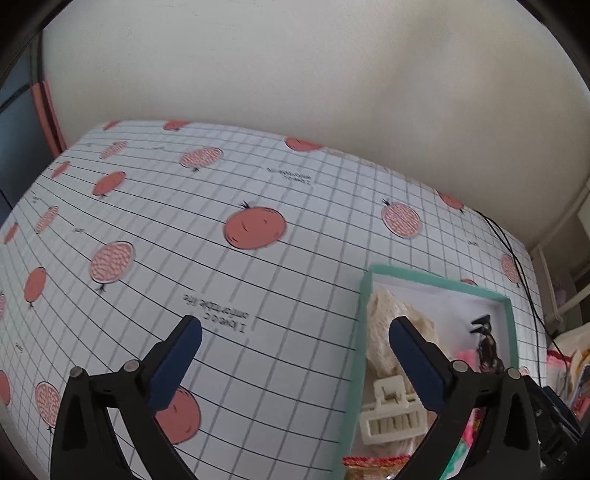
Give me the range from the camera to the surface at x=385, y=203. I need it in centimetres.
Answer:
~29.9 cm
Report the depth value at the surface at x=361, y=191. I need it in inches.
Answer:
~12.0 in
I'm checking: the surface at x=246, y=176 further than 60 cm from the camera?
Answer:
nope
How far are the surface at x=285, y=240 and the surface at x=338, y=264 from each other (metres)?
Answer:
~0.062 m
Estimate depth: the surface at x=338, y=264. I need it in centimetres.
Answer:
~23.5 cm
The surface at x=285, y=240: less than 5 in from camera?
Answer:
nope
